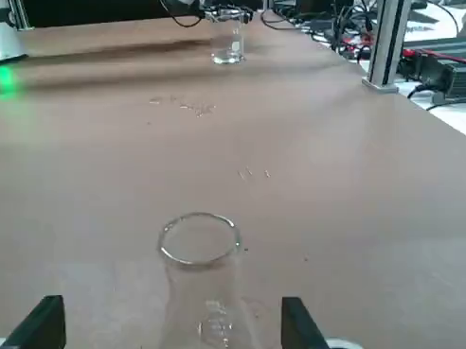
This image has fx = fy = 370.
Is the spot at pixel (x=200, y=322) to your left, gripper-wise? Answer yes or no. Answer: No
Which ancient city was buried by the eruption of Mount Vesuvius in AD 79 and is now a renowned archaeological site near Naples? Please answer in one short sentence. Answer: The city was Pompeii.
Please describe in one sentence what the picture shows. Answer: The picture shows a brownish tabletop viewed from behind two dark gripper fingers, with a transparent vessel in the foreground, another transparent object farther back, and a metal post and cables at the upper right.
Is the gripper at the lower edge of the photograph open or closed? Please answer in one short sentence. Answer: The gripper is open.
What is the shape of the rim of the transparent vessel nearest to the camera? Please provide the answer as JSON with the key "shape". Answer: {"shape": "circular"}
